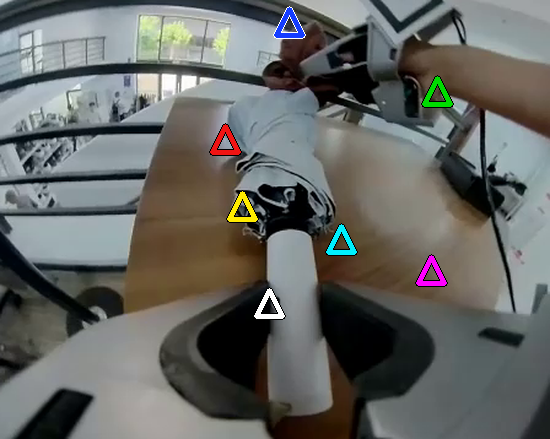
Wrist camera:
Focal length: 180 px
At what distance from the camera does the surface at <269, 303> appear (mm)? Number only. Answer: 103
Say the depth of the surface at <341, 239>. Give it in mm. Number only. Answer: 179
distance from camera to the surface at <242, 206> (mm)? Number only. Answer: 125
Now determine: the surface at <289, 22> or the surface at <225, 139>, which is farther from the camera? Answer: surface at <289, 22>
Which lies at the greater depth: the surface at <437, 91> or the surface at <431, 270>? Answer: surface at <431, 270>
